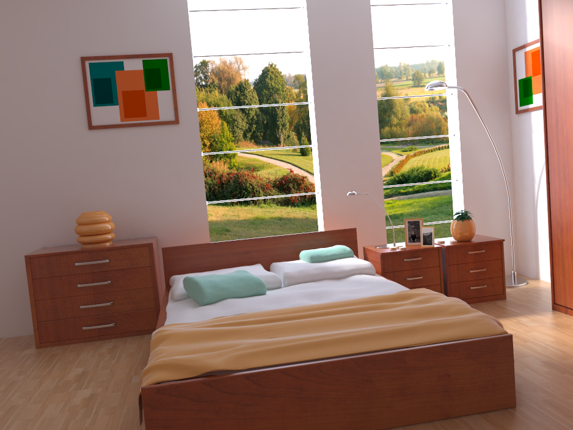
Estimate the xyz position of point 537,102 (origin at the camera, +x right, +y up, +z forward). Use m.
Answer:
(1.90, 0.86, 4.12)

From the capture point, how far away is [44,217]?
3892 millimetres

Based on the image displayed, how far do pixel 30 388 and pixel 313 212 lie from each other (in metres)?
4.01

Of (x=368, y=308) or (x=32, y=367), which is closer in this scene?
(x=368, y=308)

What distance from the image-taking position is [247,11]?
612cm

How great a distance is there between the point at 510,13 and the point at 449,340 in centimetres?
330

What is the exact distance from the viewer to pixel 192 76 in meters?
4.02

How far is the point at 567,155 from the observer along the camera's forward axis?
320cm

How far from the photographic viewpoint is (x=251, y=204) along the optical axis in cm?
625

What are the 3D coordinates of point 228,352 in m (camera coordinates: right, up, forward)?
(-0.23, -0.53, 2.10)

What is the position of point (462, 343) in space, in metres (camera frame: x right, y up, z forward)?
(0.68, -0.50, 2.09)

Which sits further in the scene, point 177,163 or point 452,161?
point 452,161

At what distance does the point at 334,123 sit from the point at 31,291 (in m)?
2.47

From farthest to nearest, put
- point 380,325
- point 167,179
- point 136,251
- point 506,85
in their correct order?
point 506,85, point 167,179, point 136,251, point 380,325

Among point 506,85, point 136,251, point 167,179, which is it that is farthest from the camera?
point 506,85

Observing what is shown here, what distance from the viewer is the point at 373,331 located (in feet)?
7.21

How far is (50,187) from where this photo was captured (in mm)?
3888

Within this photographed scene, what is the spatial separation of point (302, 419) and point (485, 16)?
12.2ft

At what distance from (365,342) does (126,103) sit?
2680mm

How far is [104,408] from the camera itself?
248 cm

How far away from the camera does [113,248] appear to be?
359cm

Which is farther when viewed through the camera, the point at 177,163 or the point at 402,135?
the point at 402,135

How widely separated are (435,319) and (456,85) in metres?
2.66
